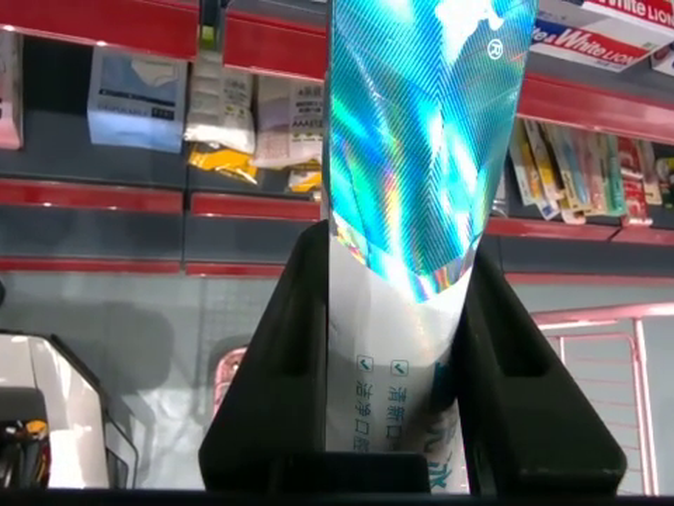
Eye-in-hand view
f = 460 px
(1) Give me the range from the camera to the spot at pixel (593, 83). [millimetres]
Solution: About 391 mm
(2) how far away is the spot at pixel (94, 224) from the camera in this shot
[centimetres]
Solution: About 99.6 cm
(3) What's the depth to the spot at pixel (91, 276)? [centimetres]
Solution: About 106.5 cm
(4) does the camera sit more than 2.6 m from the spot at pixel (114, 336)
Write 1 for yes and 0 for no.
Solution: 0
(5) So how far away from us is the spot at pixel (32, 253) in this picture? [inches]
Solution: About 37.9 in
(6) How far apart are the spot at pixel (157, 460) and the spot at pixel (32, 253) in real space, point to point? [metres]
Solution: About 0.542 m
